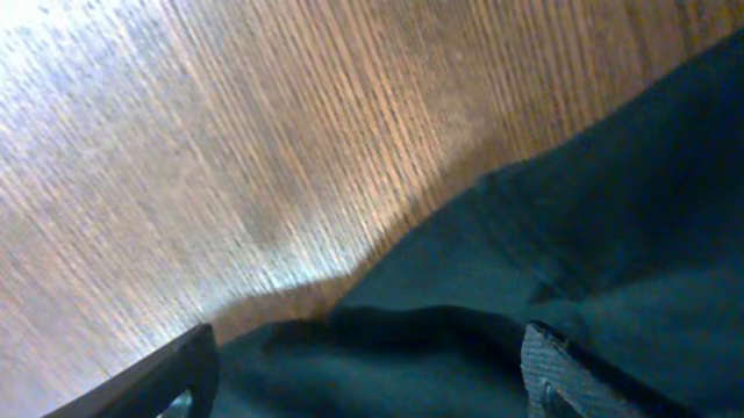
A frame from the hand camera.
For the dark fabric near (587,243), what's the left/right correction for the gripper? right 0.061m
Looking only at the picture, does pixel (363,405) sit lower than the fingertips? yes
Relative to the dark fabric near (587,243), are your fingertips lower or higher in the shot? lower
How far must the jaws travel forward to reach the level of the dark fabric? roughly 0.020m
